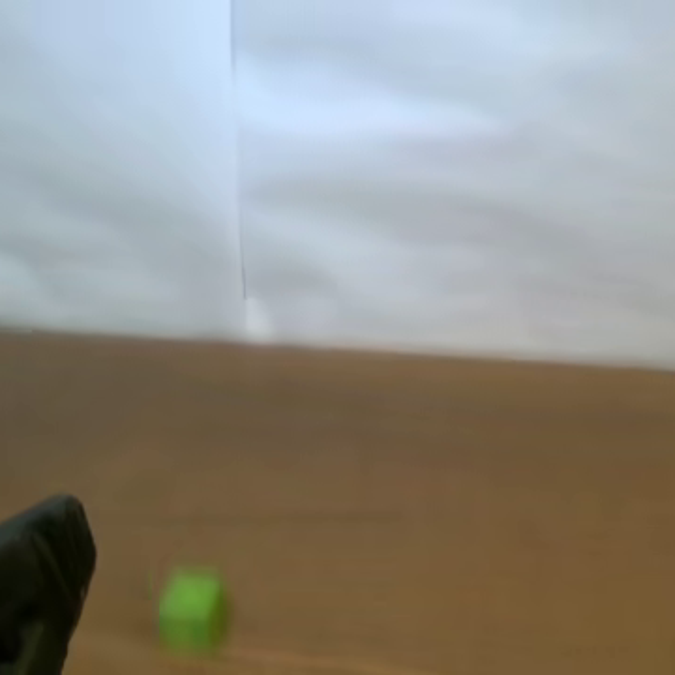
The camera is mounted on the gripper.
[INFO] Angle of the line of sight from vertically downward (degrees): 67 deg
